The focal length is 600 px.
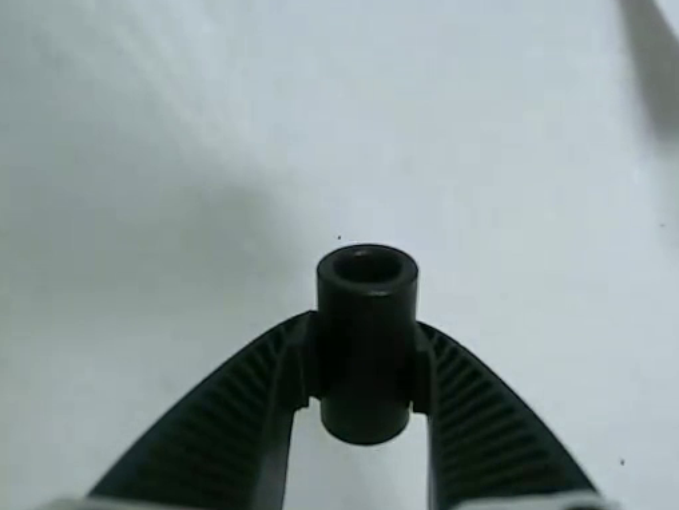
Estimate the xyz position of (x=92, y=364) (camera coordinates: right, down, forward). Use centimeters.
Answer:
(-7.1, 3.2, 18.2)

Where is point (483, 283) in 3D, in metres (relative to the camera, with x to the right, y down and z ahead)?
(0.040, 0.008, 0.165)

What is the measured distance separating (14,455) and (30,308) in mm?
51

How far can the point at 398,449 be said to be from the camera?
0.602ft

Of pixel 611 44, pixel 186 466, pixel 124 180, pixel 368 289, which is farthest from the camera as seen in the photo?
pixel 124 180

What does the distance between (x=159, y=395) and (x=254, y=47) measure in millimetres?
103

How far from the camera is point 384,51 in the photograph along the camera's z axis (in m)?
0.148

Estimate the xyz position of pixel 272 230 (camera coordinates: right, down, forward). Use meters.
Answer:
(-0.018, -0.007, 0.165)

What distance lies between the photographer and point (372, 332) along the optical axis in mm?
118

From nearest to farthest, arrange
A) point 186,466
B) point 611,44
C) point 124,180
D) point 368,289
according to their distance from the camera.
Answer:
point 186,466
point 368,289
point 611,44
point 124,180

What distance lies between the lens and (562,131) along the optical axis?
0.151 metres

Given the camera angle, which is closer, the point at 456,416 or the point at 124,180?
the point at 456,416

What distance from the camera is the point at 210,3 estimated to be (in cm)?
14.8

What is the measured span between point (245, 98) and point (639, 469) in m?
0.158

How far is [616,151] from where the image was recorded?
0.151m

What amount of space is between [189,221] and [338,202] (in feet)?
0.134

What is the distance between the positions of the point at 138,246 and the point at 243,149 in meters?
0.041

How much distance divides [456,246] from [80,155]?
10.2 cm

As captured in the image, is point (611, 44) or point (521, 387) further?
point (521, 387)

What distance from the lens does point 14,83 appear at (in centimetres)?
15.8

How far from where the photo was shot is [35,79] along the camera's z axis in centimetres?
15.7

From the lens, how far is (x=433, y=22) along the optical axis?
0.476 ft
